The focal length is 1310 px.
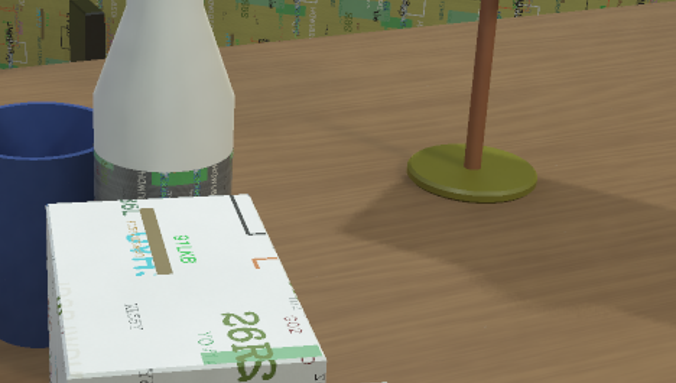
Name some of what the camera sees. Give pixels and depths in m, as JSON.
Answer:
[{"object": "cup", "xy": [22, 203], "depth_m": 0.580}]

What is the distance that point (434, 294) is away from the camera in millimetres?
698

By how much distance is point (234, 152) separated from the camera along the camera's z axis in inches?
33.83

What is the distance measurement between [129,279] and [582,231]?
18.71 inches

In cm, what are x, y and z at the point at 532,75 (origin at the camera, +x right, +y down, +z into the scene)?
(15.2, -9.1, 104.1)

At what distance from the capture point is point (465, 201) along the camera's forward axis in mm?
807

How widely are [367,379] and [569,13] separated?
0.677m

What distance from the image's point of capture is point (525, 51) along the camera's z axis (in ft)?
3.608

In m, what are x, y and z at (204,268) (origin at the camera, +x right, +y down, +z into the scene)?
(-0.037, 0.021, 0.358)

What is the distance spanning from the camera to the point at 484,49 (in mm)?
804

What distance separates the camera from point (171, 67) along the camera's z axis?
1.715ft

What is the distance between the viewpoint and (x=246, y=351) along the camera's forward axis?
319 millimetres

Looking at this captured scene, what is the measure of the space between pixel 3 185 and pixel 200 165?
0.100 m

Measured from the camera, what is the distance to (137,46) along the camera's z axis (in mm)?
523
